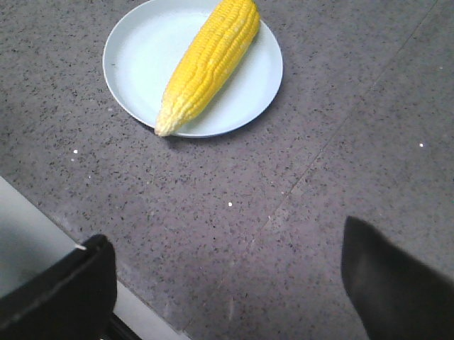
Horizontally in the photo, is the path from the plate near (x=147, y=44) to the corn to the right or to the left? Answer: right
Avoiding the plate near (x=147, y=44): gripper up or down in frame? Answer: down
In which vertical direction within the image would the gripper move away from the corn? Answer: down
